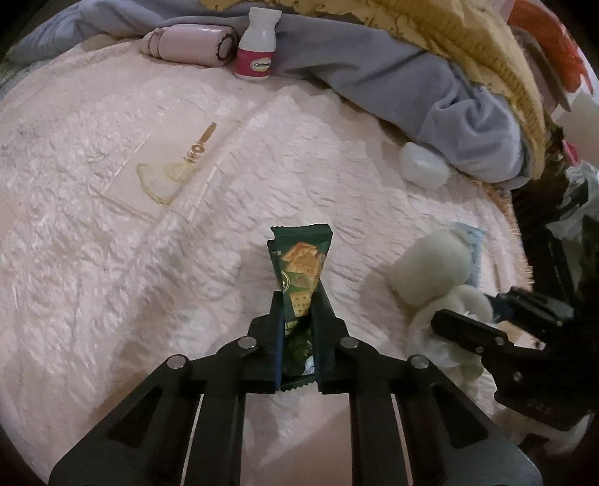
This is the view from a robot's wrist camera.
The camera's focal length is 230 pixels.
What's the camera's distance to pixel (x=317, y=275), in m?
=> The camera is 0.118 metres from pixel (x=317, y=275).
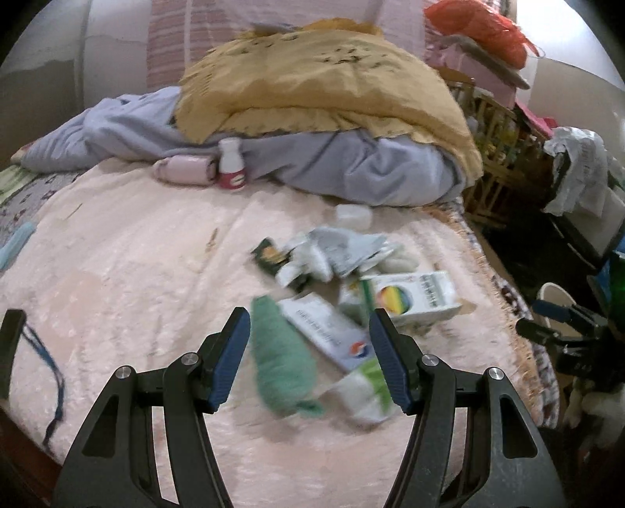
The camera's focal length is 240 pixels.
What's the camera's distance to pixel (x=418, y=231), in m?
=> The camera is 0.397 metres from pixel (x=418, y=231).
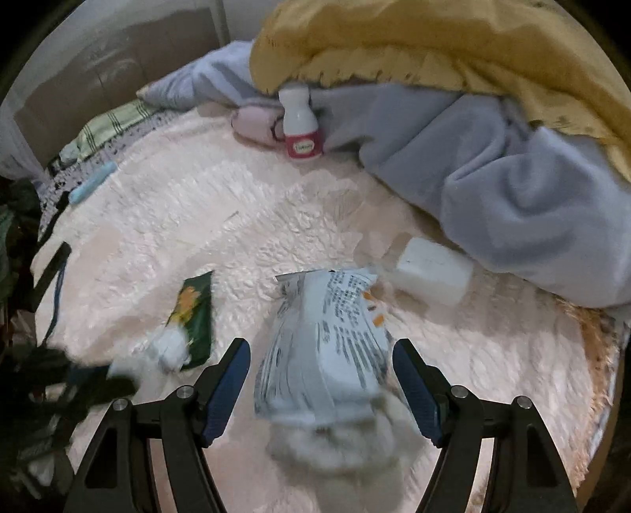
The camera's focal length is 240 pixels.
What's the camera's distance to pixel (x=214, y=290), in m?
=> The camera is 0.212 metres from pixel (x=214, y=290).
